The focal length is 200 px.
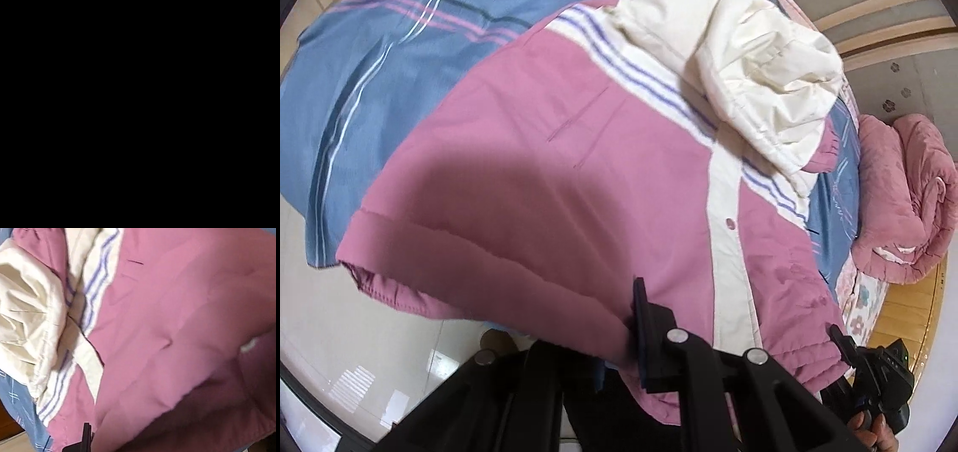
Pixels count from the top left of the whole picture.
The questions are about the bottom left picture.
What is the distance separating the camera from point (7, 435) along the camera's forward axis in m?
1.56

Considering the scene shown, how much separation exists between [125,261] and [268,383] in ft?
0.75

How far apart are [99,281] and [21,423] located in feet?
2.55

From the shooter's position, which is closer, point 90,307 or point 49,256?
point 49,256

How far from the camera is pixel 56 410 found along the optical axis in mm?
422

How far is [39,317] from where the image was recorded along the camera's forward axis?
0.962 feet

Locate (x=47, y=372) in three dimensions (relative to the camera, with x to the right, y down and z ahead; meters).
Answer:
(-0.161, 0.056, 0.326)

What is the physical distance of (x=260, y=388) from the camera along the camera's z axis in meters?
0.08

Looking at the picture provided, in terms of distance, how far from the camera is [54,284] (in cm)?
26.9

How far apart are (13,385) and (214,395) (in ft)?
2.38

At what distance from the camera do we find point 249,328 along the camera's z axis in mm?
73

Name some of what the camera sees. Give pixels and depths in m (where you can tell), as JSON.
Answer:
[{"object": "jacket", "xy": [185, 329]}, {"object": "hood", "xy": [17, 310], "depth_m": 0.277}]

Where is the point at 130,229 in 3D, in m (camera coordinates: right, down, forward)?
(-0.003, -0.145, 0.231)

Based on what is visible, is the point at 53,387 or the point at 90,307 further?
the point at 53,387

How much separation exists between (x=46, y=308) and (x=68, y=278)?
6.0 cm

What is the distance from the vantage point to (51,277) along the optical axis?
26.8cm

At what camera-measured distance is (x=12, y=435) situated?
1582 mm

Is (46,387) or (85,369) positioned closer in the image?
(85,369)
